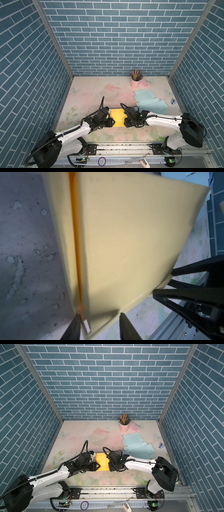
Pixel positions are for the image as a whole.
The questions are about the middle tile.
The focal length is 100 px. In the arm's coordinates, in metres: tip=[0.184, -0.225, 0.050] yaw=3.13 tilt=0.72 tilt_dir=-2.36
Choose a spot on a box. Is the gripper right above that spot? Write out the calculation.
Box: at (121, 243)
Going straight down, the gripper lands at: (98, 318)
Error right in the image ≈ -0.007 m (as if seen from straight overhead; perspective puts the point's pixel right of the landing spot)
Error up in the image ≈ 0.061 m
Image right, in the arm's axes = (cos(yaw), sin(yaw)) = (cos(3.13), sin(3.13)) = (-1.000, 0.012)
Image up, in the arm's axes = (-sin(yaw), cos(yaw)) = (-0.012, -1.000)
Move = error right × image right + error up × image up = -0.007 × (-1.000, 0.012) + 0.061 × (-0.012, -1.000) = (0.006, -0.061) m
New position = tip + move = (0.184, -0.225) + (0.006, -0.061) = (0.190, -0.286) m
Length of the move = √(0.006² + (-0.061)²) = 0.061 m
Lined up (within 0.02 m)? 0.061 ≥ 0.02, so no
